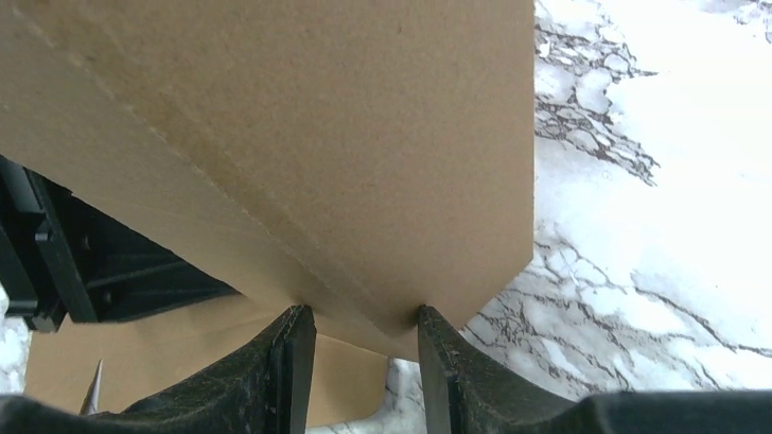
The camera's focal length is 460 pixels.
What is the fingertip distance to the cardboard at (297, 137)? In cm, please. Round it. Spell it out. Eight centimetres.
